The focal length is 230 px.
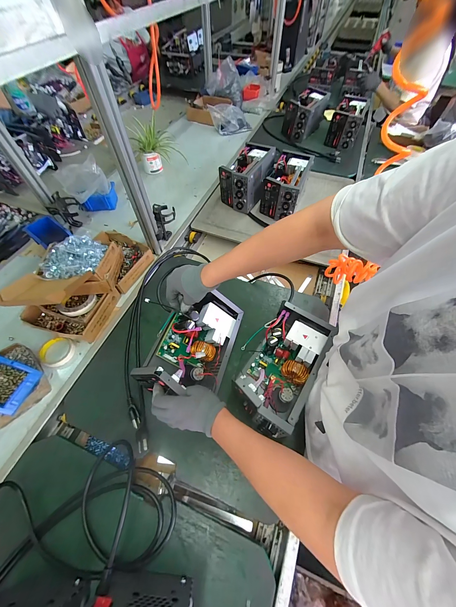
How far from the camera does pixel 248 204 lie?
0.953 m

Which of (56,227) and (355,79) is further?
(355,79)

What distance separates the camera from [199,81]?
1.958m

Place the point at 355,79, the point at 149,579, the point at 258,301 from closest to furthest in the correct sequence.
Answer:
the point at 149,579, the point at 258,301, the point at 355,79

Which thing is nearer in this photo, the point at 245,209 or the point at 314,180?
the point at 245,209

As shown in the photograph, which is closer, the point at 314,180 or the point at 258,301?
the point at 258,301

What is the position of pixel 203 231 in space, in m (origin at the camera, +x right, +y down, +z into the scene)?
(-0.102, -0.295, 0.949)

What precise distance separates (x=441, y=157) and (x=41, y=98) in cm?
157.9

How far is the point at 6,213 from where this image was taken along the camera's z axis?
1091 millimetres

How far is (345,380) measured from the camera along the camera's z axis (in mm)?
354

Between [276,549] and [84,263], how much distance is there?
82.0 centimetres

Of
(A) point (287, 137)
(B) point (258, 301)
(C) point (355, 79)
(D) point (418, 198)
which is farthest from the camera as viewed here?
(C) point (355, 79)

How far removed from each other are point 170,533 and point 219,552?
0.338 ft

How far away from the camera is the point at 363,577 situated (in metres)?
0.206

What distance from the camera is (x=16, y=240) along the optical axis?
1.005 m

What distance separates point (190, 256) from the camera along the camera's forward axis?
2.792 feet

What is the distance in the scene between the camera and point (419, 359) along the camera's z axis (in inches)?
8.57

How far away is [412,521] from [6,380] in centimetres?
82.3

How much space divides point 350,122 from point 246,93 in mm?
779

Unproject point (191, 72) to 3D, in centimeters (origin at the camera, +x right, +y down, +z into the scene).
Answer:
(-29.3, -185.7, 187.3)

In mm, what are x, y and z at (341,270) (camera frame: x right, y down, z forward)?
(316, -91, 648)

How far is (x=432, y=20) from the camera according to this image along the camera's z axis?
54.41 inches

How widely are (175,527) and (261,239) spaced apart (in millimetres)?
588
